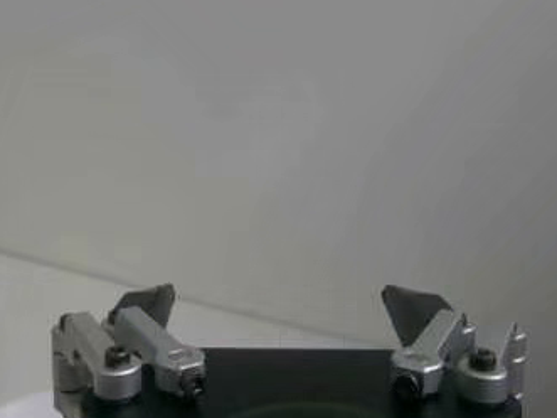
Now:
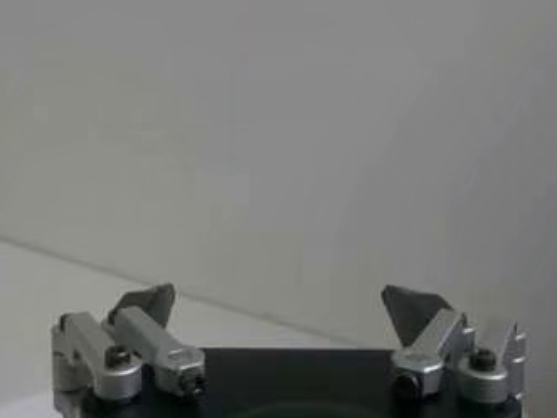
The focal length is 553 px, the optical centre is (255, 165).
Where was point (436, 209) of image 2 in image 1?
[402, 211]
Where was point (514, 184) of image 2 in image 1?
[472, 185]
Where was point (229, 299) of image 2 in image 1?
[215, 300]
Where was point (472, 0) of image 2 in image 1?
[426, 17]
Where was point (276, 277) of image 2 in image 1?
[258, 278]
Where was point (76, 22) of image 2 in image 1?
[62, 48]
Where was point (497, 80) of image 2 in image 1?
[453, 89]
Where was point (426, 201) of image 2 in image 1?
[393, 203]
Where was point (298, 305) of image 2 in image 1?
[279, 304]
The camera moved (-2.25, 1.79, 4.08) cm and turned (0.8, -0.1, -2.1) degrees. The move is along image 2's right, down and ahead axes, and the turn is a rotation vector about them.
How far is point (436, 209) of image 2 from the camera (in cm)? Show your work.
Same point in image 1: (402, 211)
Lens distortion: small
With the camera's turn undone = (402, 211) rotated by (-0.8, 0.1, 2.1) degrees = (401, 224)
Shift in x = 401 - 436 = -35 px
Pixels from centre = 401 - 255 = 146 px
Depth = (focal length × move right - pixels from centre × move ahead) / shift = (553 × (-2.25) - 146 × 4.08) / (-35) = (-1244.25 - 595.68) / (-35) = -1839.93 / (-35) = 52.6 cm
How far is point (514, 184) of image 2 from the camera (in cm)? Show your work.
Same point in image 1: (472, 185)
Lens distortion: small
With the camera's turn undone = (472, 185) rotated by (-0.8, 0.1, 2.1) degrees = (472, 201)
Shift in x = 472 - 514 = -42 px
Pixels from centre = 472 - 255 = 217 px
Depth = (focal length × move right - pixels from centre × move ahead) / shift = (553 × (-2.25) - 217 × 4.08) / (-42) = (-1244.25 - 885.36) / (-42) = -2129.61 / (-42) = 50.7 cm
